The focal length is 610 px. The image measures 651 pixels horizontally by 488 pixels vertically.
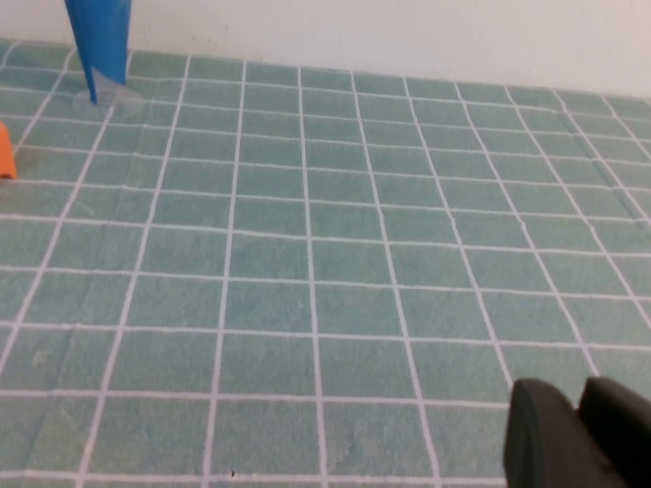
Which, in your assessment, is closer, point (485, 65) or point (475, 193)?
point (475, 193)

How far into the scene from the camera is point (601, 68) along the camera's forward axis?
0.536 m

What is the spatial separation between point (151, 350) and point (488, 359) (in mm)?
164

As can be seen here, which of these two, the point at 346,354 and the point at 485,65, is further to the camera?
the point at 485,65

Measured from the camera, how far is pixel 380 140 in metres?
0.450

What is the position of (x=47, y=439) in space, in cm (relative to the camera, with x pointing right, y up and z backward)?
(-10.7, -7.5, -24.6)

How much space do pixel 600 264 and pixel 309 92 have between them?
0.824 ft

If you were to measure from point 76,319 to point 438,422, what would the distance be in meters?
0.174

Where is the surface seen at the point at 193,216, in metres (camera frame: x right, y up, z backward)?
(-0.072, 0.021, -0.360)

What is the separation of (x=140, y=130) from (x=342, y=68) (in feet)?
0.626

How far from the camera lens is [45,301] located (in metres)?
0.297

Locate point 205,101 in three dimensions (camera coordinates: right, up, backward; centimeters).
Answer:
(-8.3, 11.2, -45.8)

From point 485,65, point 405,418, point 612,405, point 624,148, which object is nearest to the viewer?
point 612,405

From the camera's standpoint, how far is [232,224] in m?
0.359

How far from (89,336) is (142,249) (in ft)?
0.206

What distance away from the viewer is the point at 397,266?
0.350 meters

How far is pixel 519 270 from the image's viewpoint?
36.1 cm

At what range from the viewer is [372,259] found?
351mm

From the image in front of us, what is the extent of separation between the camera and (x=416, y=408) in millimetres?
281

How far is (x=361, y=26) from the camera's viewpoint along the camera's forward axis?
19.73 inches

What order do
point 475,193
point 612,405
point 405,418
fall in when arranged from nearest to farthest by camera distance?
point 612,405 < point 405,418 < point 475,193

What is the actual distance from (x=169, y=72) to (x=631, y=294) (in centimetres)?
36.1

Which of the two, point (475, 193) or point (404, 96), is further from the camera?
point (404, 96)
